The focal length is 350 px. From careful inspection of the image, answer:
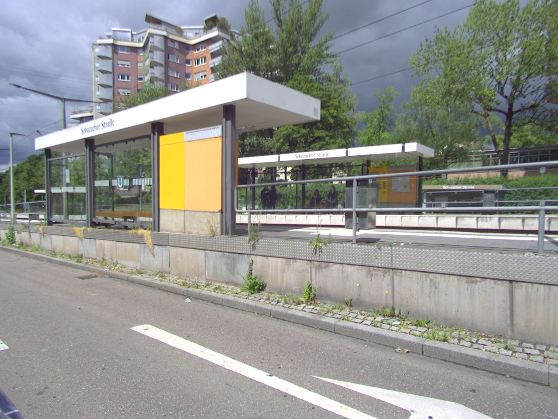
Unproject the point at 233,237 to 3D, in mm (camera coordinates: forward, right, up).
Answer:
(6040, -799, -482)

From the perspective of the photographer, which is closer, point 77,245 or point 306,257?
point 306,257

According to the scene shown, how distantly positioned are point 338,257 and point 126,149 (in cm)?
1012

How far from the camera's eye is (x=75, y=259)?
987cm

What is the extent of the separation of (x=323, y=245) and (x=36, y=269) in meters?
8.26

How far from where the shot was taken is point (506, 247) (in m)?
3.83

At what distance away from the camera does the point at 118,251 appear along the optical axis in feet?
28.5

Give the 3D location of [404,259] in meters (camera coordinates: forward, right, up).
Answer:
(4.24, 1.48, -0.58)

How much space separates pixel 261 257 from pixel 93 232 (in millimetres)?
6439

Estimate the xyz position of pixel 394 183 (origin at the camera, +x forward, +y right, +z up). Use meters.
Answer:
(15.26, 4.95, 1.10)

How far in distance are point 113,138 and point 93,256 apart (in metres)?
3.31

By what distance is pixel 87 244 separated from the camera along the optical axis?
9.83 metres

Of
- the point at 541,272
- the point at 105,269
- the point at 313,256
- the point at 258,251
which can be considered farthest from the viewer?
the point at 105,269

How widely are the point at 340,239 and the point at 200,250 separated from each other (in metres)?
2.82

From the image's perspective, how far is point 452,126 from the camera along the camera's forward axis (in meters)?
33.7

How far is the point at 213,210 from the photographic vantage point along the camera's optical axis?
6.43 metres

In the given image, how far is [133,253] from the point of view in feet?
27.1

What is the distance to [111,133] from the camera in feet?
29.6

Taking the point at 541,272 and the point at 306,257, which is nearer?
the point at 541,272

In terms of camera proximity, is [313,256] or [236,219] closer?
[313,256]

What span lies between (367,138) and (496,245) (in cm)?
5971

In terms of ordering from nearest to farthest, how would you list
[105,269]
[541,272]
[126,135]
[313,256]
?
[541,272], [313,256], [105,269], [126,135]

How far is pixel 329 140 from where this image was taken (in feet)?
118
